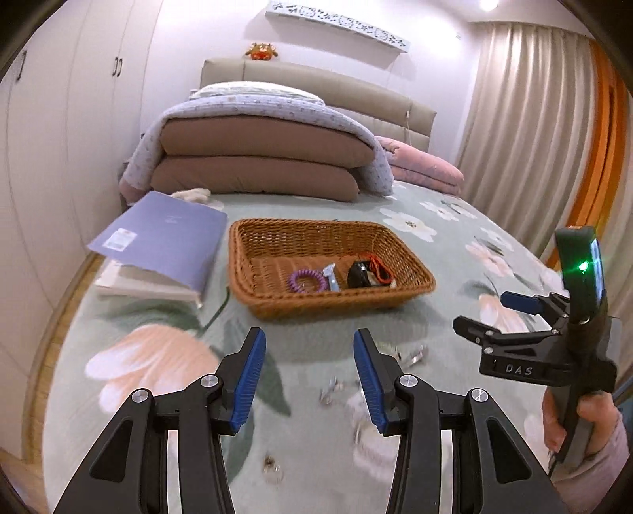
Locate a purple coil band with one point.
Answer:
(304, 280)

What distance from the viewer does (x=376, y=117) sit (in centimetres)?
158.5

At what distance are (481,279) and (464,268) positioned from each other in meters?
0.056

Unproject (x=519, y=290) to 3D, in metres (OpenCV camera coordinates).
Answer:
(0.611, 0.060, 0.521)

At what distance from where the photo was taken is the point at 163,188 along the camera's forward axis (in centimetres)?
54.0

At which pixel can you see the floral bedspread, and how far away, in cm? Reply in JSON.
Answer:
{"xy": [455, 245], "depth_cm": 66.0}

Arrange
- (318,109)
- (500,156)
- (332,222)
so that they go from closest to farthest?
(332,222) < (318,109) < (500,156)

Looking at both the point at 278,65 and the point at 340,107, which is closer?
the point at 278,65

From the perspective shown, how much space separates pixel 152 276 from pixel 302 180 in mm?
492

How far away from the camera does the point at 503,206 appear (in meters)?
1.511

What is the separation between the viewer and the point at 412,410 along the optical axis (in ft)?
0.206

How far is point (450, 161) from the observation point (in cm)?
210.0

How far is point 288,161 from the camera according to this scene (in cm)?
63.6

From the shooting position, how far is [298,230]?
409 mm

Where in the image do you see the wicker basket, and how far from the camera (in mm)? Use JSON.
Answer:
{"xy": [399, 295], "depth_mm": 299}

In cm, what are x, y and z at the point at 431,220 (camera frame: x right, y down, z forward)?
(44.1, -18.3, 80.8)

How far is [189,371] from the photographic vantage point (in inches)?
8.63

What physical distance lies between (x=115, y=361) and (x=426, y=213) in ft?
3.297

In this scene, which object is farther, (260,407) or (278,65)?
(278,65)

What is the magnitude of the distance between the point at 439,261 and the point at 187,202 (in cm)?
59.0
